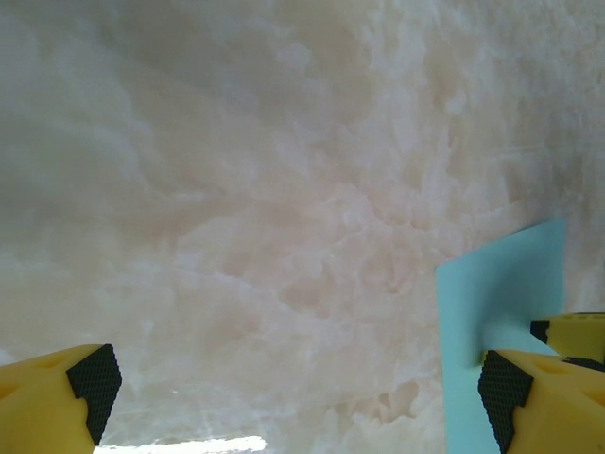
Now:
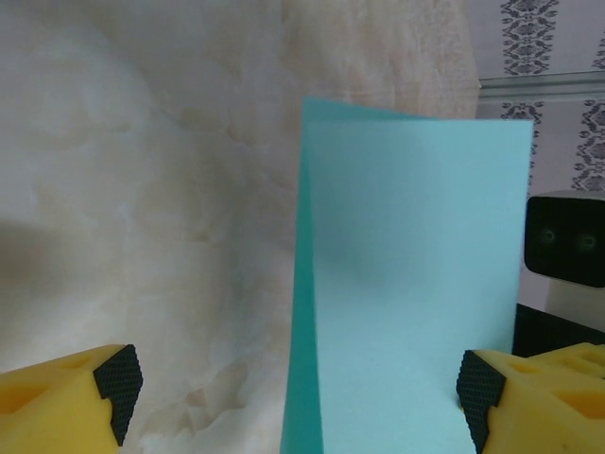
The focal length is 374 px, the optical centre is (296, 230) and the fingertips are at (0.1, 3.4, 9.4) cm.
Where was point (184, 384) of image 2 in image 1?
[378, 387]
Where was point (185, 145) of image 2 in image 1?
[388, 234]
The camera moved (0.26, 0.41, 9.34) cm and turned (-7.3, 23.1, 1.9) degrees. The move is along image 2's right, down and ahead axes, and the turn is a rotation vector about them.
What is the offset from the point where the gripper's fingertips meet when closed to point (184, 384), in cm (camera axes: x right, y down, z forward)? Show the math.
Match in image 1: (378, 387)
Lens distortion: small
Corrected for the turn = (378, 387) rotated by (7.3, -23.1, -1.9) degrees = (229, 332)
Disparity in y = 332 - 384 = -52 px
Pixels from centre = 332 - 230 = 102 px
Depth = (focal length × move down - pixels from centre × move ahead) / disparity = (374 × 0.41 - 102 × 9.34) / (-52) = (153.34 - 952.68) / (-52) = -799.34 / (-52) = 15.4 cm
Right of the camera = (x - centre x) × depth / focal length = (184 - 296) × 15.4 / 374 = -4.6 cm
Down from the camera = (y - centre y) × depth / focal length = (384 - 230) × 15.4 / 374 = 6.3 cm
Offset = (right, down, depth) - fingertips = (-4.6, 6.3, 15.4) - (0.1, 3.4, 9.4) = (-4.7, 2.9, 6.0) cm
Would closing now pinch that exact spot? no
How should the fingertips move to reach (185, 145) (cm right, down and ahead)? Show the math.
Match in image 1: (388, 234)
Lens distortion: small
Corrected for the turn = (388, 234) rotated by (7.3, -23.1, -1.9) degrees = (234, 185)
Disparity in x = 234 - 185 = 49 px
Pixels from centre = 234 - 296 = -62 px
Depth = (focal length × move right - pixels from centre × move ahead) / disparity = (374 × 0.26 - (-62) × 9.34) / 49 = (97.24 - (-579.08)) / 49 = 676.32 / 49 = 13.8 cm
Right of the camera = (x - centre x) × depth / focal length = (185 - 296) × 13.8 / 374 = -4.1 cm
Down from the camera = (y - centre y) × depth / focal length = (145 - 230) × 13.8 / 374 = -3.1 cm
Offset = (right, down, depth) - fingertips = (-4.1, -3.1, 13.8) - (0.1, 3.4, 9.4) = (-4.2, -6.5, 4.4) cm
Would closing now pinch that exact spot? no
